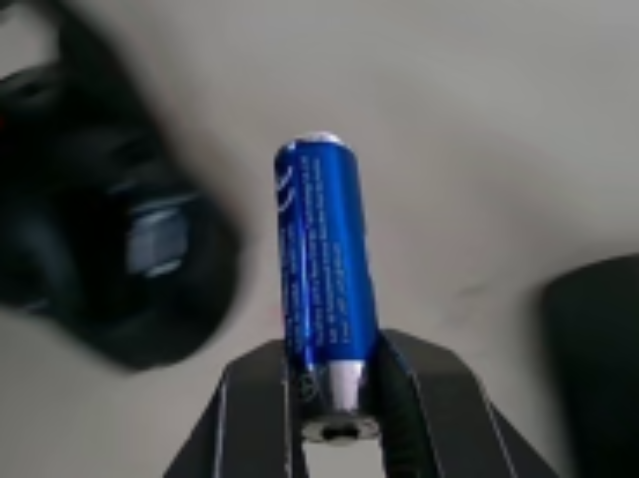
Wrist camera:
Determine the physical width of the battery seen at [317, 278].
0.5 inches
